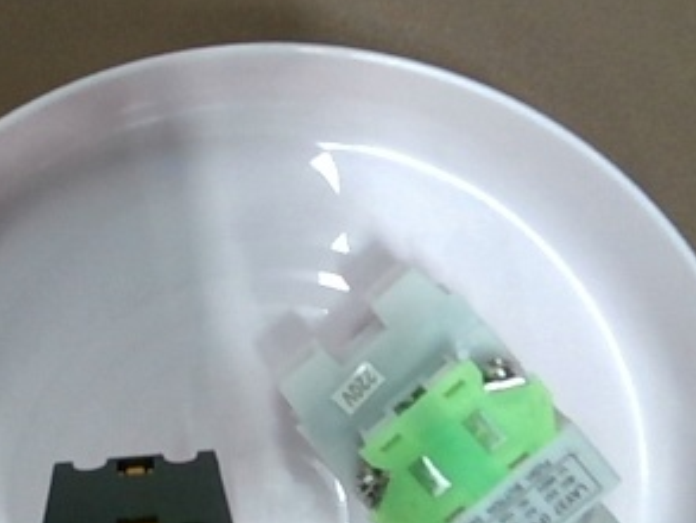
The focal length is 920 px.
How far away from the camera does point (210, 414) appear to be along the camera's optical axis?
0.175 metres

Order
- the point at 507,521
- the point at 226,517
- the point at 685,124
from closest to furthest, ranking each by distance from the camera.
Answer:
the point at 226,517 < the point at 507,521 < the point at 685,124

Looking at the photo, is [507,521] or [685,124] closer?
[507,521]

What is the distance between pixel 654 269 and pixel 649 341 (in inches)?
0.58

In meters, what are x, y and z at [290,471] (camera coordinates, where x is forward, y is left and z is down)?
(0.180, 0.012, 0.041)

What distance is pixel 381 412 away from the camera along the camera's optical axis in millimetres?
159

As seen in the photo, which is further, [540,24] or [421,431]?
[540,24]

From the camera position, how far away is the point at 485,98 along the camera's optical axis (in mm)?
158

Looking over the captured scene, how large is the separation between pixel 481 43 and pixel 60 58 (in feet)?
0.255

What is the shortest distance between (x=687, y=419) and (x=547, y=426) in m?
0.038

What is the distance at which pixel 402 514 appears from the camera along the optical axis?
0.155 metres

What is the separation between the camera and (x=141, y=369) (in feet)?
0.563

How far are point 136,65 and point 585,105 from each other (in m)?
0.085

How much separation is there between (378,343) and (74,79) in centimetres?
7.3

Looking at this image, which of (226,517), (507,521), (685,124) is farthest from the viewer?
(685,124)

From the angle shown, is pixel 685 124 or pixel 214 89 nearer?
pixel 214 89

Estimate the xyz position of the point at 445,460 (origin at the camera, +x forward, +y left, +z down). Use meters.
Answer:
(0.155, -0.015, 0.033)

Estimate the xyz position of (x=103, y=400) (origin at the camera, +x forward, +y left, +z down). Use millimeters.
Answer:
(171, 47, 27)

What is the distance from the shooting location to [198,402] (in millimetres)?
175

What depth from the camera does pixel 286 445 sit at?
17.9 centimetres

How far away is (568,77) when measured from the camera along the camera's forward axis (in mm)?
179

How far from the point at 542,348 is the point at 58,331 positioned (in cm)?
9.1

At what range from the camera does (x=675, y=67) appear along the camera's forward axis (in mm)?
182
